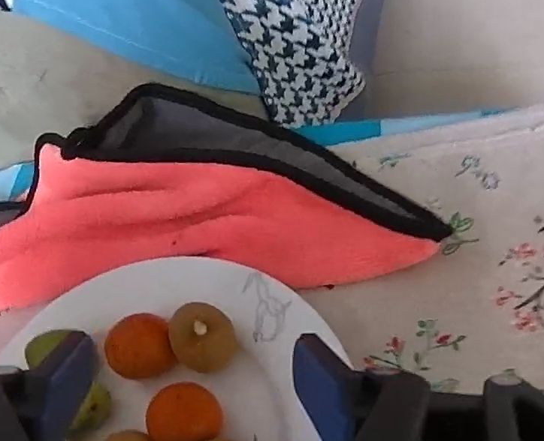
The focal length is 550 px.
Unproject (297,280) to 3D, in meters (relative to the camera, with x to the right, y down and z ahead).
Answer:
(0.012, 0.027, 0.252)

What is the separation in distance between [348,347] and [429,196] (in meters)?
0.085

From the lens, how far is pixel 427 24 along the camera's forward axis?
2.921ft

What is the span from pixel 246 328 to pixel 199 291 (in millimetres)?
32

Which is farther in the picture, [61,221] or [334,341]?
[61,221]

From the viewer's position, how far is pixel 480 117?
284 millimetres

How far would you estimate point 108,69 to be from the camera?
320 millimetres

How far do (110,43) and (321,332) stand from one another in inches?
7.86

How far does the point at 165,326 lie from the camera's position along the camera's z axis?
23.6 cm

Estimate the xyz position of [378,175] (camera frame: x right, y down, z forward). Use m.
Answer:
(0.055, -0.022, 0.282)

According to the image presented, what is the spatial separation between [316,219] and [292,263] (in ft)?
0.076

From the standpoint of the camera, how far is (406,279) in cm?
24.0

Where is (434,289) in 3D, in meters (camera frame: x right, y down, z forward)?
(0.070, 0.030, 0.233)

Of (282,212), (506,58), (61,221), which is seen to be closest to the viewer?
(282,212)

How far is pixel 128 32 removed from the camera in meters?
0.294

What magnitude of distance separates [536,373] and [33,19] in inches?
12.55

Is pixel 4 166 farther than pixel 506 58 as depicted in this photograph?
No

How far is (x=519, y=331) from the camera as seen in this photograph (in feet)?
0.685

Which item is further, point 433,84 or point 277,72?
point 433,84

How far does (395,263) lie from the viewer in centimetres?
23.9

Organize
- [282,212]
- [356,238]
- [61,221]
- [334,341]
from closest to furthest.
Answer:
[334,341] < [356,238] < [282,212] < [61,221]

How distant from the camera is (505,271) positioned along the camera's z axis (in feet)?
0.743

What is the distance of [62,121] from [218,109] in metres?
0.122
